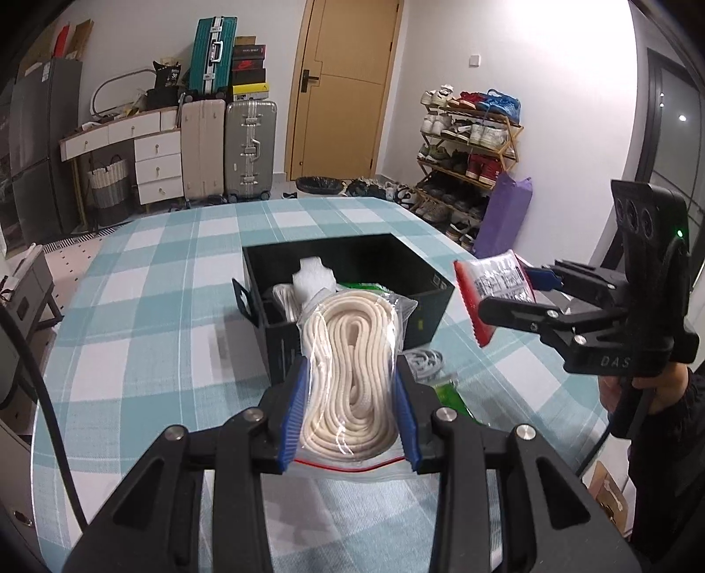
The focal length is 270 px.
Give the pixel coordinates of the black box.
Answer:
(434, 282)

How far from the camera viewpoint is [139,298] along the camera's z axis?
264 mm

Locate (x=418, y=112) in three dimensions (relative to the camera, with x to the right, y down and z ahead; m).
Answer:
(0.576, -1.554, 1.897)

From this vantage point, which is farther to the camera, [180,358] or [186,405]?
[180,358]

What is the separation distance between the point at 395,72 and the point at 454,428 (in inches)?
112.03

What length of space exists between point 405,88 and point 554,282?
259.5cm

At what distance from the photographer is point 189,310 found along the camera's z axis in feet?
0.873

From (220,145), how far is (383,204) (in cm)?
142.6

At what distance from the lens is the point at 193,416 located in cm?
17.3

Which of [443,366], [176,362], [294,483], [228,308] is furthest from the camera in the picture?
[228,308]

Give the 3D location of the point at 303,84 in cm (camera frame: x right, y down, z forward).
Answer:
(-40.0, -174.4, 174.2)

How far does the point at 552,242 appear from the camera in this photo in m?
1.192

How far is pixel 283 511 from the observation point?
0.132 metres

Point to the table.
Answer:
[146, 308]

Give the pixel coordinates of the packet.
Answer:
(493,282)

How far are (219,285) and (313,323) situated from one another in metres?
0.231

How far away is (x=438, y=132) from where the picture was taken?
141.9 centimetres

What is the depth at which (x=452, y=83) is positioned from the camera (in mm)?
1481

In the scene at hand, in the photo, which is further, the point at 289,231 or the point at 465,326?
the point at 289,231

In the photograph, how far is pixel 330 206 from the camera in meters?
0.587
